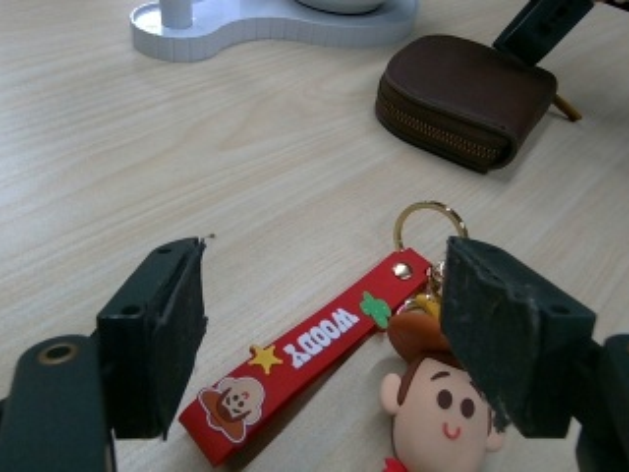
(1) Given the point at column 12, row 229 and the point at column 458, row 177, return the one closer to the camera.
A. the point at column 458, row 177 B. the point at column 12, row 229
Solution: B. the point at column 12, row 229
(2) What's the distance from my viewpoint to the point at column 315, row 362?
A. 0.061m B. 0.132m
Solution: B. 0.132m
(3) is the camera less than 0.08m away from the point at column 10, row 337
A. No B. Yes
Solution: A. No
